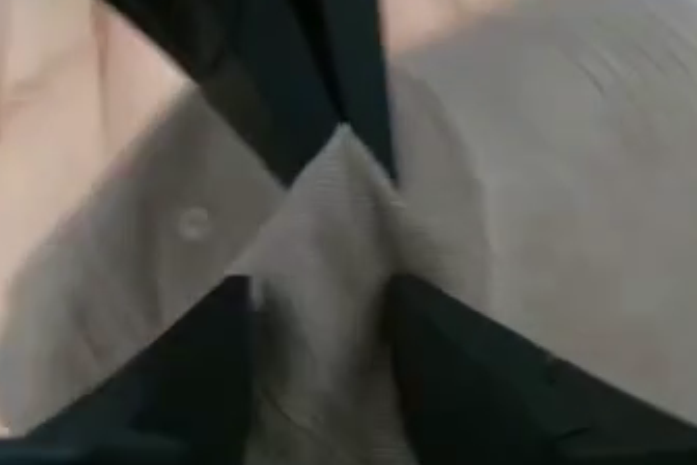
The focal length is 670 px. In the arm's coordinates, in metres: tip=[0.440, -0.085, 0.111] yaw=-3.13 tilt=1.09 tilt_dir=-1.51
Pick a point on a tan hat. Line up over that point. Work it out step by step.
Tan hat: pixel (610, 204)
Spot straight below the gripper: (324, 310)
Gap right in the image ≈ 0.058 m
Gap up in the image ≈ 0.028 m
Image right, in the arm's axes = (cos(yaw), sin(yaw)) = (cos(-3.13), sin(-3.13)) = (-1.000, -0.012)
Image up, in the arm's axes = (-sin(yaw), cos(yaw)) = (0.012, -1.000)
Move = gap right × image right + gap up × image up = 0.058 × (-1.000, -0.012) + 0.028 × (0.012, -1.000) = (-0.058, -0.029) m
Target = tip + move = (0.440, -0.085) + (-0.058, -0.029) = (0.382, -0.114) m
Distance to move = √((-0.058)² + (-0.029)²) = 0.065 m
Lined up already (within 0.02 m)? 0.065 ≥ 0.02, so no
